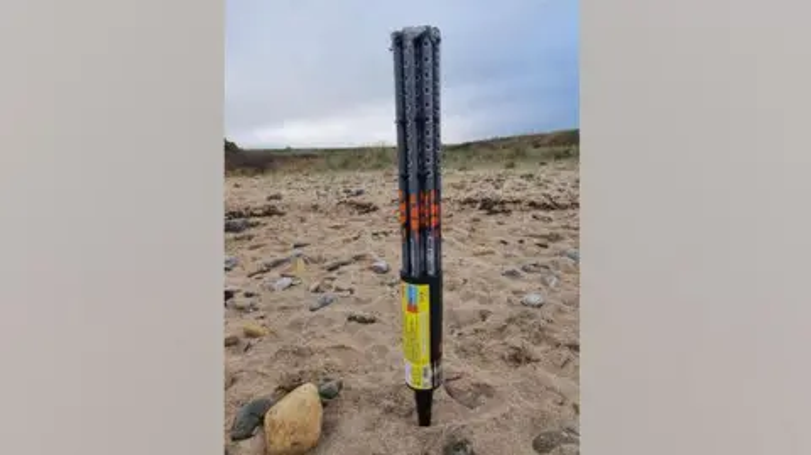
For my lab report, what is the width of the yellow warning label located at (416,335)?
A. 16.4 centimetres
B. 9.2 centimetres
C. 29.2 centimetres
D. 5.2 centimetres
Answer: D
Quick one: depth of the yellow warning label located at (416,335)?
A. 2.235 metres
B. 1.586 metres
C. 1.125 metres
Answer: C
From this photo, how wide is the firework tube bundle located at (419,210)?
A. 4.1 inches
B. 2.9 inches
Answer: B
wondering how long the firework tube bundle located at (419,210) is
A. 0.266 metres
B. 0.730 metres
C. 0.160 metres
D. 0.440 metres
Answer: B
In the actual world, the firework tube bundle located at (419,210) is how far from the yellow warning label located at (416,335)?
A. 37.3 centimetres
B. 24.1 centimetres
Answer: B
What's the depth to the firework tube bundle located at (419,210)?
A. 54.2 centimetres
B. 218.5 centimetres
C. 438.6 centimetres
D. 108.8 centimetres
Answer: D
